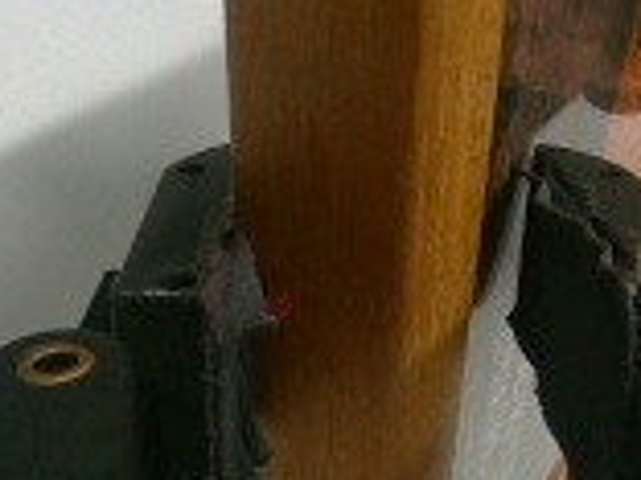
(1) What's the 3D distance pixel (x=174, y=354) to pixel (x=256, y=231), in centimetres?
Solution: 1.5cm
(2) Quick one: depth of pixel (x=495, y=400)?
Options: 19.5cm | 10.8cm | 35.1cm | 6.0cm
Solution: 10.8cm
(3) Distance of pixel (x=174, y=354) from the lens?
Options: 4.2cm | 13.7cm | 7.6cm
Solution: 7.6cm
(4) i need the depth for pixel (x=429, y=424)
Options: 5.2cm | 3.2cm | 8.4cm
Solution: 8.4cm
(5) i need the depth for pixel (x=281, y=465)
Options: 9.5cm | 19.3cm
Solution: 9.5cm
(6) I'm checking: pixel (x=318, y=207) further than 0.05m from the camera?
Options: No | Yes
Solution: Yes
